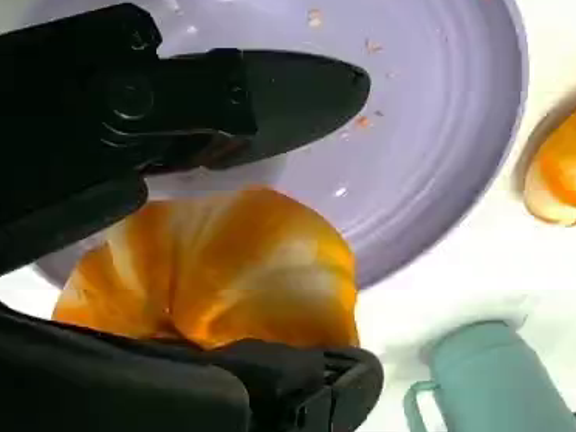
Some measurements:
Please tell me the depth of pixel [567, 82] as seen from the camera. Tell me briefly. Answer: Its depth is about 26.5 centimetres.
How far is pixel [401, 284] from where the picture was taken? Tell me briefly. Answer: Estimated at 34.6 centimetres.
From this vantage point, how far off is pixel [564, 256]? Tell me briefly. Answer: Its depth is about 36.5 centimetres.
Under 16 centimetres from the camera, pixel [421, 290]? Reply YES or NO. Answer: NO
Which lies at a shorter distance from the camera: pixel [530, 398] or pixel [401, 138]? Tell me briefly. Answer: Looks like pixel [401, 138].
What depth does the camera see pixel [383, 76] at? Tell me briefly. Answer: That's 23.3 centimetres.
